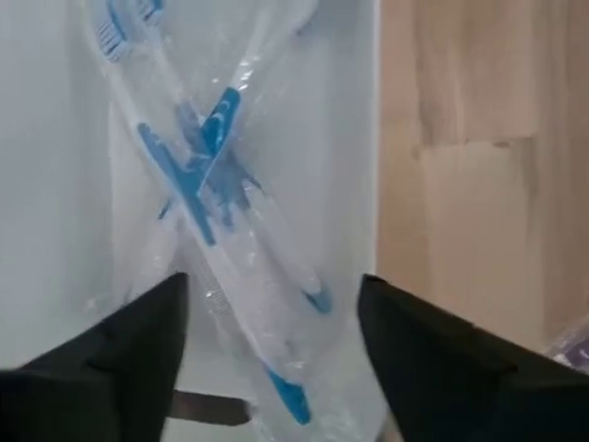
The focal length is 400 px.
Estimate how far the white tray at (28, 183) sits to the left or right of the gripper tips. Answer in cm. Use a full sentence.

I need to move sideways to line up with the white tray at (28, 183), and the move is 9.4 centimeters to the left.

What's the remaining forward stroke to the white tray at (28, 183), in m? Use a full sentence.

In the pointing direction, the distance still to close between the jaws and the white tray at (28, 183) is 0.059 meters.

